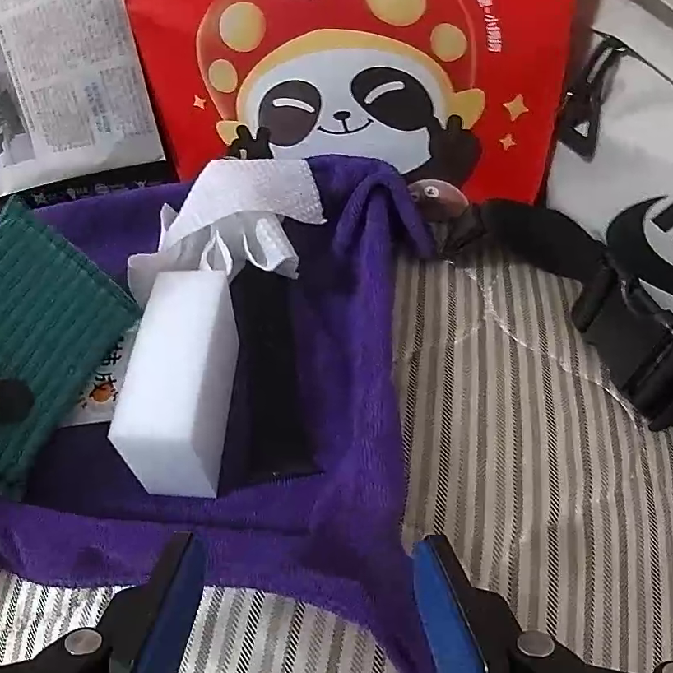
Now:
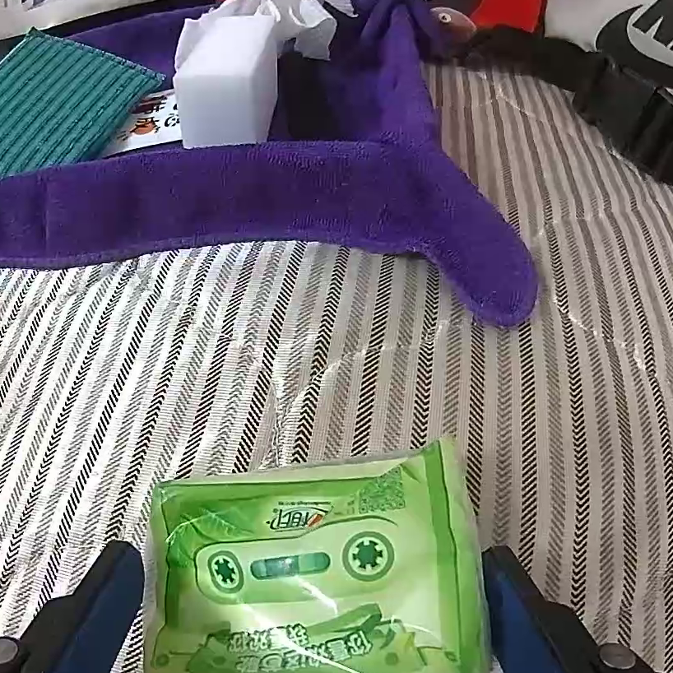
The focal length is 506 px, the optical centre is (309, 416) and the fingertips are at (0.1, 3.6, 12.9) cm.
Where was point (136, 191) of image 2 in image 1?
[96, 551]
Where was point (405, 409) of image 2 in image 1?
out of view
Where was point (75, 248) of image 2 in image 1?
[51, 576]
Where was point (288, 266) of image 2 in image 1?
[247, 622]
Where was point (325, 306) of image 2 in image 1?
out of view
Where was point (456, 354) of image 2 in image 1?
out of view
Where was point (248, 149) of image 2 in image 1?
[195, 523]
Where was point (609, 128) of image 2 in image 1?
[609, 358]
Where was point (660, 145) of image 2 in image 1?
[662, 396]
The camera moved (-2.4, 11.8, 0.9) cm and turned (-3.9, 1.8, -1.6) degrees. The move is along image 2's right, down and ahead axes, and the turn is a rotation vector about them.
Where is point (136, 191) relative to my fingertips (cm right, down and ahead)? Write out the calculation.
Same point in image 1: (96, 551)
Lens distortion: too large to triangulate
Depth by eye ~ 16.1 cm
Right of the camera ~ -6.2 cm
Down from the camera ~ -8.1 cm
Offset = (right, down, depth) - fingertips = (-6.2, -8.1, 16.1) - (0.1, 3.6, 12.9) = (-6.3, -11.7, 3.2) cm
Would closing now pinch that exact spot? no
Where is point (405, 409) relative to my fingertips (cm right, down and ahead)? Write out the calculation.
Same point in image 1: out of view, so can't triangulate
Depth by eye ~ 14.3 cm
Right of the camera = (x - centre x) * depth / focal length = (405 - 309) * 14.3 / 506 = 2.7 cm
Down from the camera = (y - centre y) * depth / focal length = (409 - 416) * 14.3 / 506 = -0.2 cm
Offset = (right, down, depth) - fingertips = (2.7, -0.2, 14.3) - (0.1, 3.6, 12.9) = (2.6, -3.8, 1.4) cm
Would closing now pinch that exact spot? no
